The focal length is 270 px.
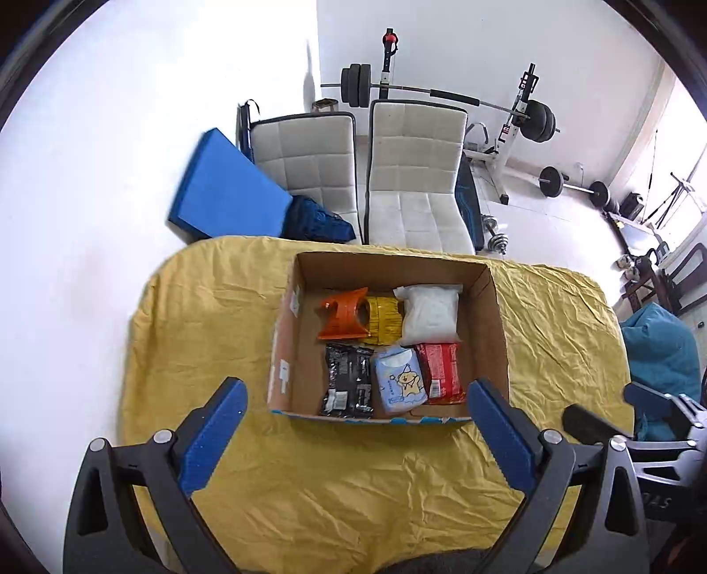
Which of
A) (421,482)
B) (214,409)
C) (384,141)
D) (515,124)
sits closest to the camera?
(214,409)

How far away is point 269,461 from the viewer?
0.357 meters

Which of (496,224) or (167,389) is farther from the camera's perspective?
(496,224)

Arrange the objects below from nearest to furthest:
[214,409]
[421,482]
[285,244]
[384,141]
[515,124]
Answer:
1. [214,409]
2. [421,482]
3. [285,244]
4. [384,141]
5. [515,124]

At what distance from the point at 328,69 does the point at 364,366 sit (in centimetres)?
204.2

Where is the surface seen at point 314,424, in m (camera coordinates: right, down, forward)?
(-0.064, 0.196, 0.395)

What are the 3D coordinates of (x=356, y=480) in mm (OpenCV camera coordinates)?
(3, 281, 356)

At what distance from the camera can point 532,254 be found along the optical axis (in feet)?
4.769

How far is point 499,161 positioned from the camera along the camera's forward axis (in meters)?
1.708

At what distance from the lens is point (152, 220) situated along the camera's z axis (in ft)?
1.448

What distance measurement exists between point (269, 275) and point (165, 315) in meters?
0.238

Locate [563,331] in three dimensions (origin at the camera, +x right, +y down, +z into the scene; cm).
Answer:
(45.9, 7.0, 46.6)

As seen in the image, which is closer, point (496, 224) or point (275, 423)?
point (275, 423)

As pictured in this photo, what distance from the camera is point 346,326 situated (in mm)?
431

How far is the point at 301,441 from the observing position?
379mm

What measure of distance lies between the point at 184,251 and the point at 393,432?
1.869 ft

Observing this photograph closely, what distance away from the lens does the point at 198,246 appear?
21.25 inches

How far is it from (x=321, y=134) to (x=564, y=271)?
83.7cm

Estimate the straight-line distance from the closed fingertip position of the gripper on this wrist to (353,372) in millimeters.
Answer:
293

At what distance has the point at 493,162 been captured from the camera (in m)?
1.778

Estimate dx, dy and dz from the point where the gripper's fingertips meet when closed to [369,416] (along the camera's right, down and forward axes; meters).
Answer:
(0.023, 0.144, 0.261)

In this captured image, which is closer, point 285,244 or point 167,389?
point 167,389

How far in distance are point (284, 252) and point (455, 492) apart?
560 millimetres

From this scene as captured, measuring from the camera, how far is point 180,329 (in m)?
0.448

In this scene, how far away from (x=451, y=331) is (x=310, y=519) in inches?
15.08

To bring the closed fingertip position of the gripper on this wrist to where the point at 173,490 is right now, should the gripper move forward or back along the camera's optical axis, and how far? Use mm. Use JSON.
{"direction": "back", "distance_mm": 84}

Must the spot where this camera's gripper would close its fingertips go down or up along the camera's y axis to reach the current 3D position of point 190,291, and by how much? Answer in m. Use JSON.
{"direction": "up", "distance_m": 0.052}
